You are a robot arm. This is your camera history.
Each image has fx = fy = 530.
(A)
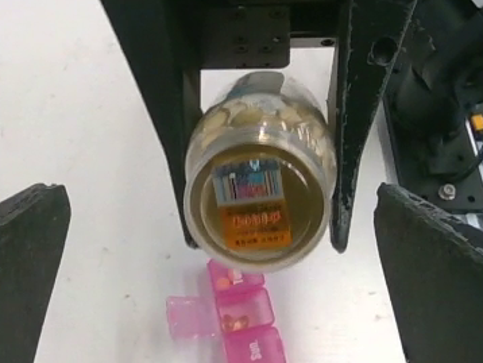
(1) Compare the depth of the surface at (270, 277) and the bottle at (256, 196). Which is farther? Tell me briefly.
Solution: Probably the surface at (270, 277).
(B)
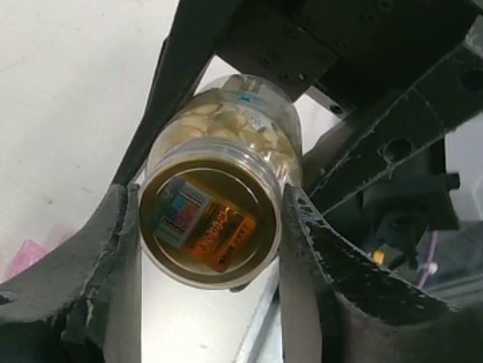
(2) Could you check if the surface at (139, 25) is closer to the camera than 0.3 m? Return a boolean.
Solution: False
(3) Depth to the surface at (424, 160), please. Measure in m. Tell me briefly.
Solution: The camera is 0.395 m from the surface at (424, 160).
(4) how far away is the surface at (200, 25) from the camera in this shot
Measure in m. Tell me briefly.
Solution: 0.161 m.
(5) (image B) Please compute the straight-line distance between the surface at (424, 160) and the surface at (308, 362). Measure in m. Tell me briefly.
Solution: The distance is about 0.331 m.
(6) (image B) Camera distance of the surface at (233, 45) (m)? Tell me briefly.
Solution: Roughly 0.208 m.
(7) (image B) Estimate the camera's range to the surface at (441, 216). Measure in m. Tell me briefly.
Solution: Roughly 0.395 m from the viewpoint.
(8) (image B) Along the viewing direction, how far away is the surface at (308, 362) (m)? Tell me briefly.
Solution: The surface at (308, 362) sits about 0.092 m away.
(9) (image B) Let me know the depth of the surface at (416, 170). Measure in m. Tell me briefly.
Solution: 0.393 m from the camera.
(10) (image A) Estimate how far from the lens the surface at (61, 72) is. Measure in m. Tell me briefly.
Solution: Its depth is about 0.505 m.
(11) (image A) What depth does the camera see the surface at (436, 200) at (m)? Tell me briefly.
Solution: It's about 0.449 m away.
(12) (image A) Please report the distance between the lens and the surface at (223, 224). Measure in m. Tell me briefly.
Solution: It's 0.146 m away.
